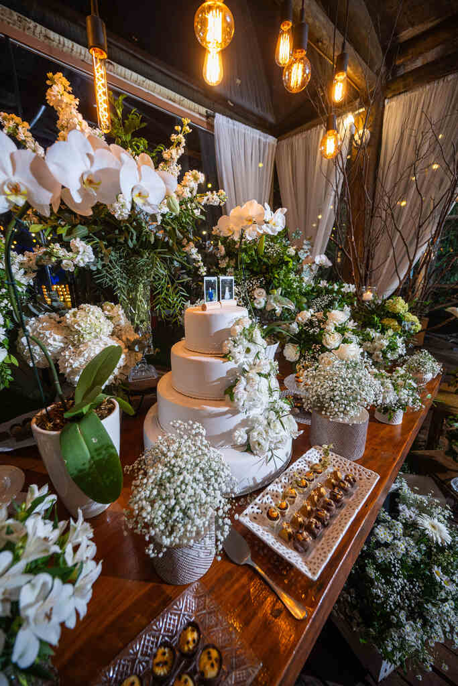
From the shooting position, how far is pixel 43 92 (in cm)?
179

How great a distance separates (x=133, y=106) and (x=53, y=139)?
2.97ft

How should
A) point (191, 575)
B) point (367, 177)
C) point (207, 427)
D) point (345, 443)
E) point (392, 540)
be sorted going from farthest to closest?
1. point (367, 177)
2. point (392, 540)
3. point (345, 443)
4. point (207, 427)
5. point (191, 575)

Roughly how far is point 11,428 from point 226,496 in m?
0.85

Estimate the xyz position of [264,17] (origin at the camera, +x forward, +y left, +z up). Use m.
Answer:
(2.15, -0.28, 2.60)

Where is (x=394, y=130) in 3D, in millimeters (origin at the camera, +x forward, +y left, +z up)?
(2404, -1482, 1899)

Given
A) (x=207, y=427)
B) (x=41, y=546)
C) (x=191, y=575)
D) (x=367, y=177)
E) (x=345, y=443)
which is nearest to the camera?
(x=41, y=546)

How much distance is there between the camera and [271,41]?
236 cm

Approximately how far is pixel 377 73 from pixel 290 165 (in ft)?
3.60

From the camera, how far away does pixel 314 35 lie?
1829 mm

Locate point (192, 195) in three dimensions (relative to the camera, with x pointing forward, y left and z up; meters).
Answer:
(1.07, 0.14, 0.59)

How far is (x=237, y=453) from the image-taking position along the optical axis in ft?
2.51

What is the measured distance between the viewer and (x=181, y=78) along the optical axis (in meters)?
2.39

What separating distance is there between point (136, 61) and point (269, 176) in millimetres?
1655

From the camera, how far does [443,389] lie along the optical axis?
74.3 inches

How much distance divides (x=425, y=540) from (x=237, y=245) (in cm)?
147

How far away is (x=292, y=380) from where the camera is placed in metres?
1.38

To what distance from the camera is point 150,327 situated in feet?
3.88

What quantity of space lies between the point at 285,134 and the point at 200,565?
12.8 ft

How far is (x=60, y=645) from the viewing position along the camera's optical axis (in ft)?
1.54

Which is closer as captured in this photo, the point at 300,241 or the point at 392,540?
the point at 392,540

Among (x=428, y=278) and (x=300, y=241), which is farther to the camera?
(x=300, y=241)

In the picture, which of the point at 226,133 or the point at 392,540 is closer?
the point at 392,540
